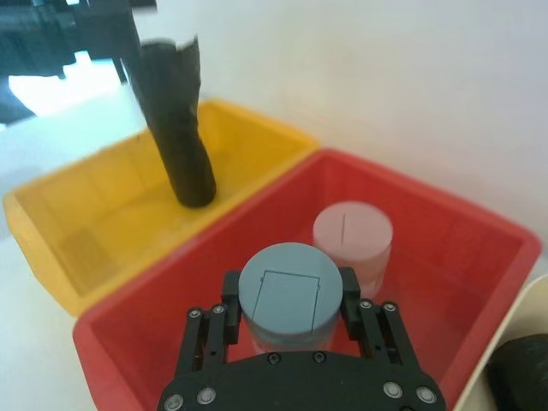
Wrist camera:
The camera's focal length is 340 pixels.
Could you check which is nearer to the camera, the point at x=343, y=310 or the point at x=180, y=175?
the point at x=343, y=310
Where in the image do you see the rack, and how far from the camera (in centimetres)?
rack not visible
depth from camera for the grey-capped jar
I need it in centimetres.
15.3 cm
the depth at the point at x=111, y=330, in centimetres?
20.9 cm
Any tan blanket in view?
no
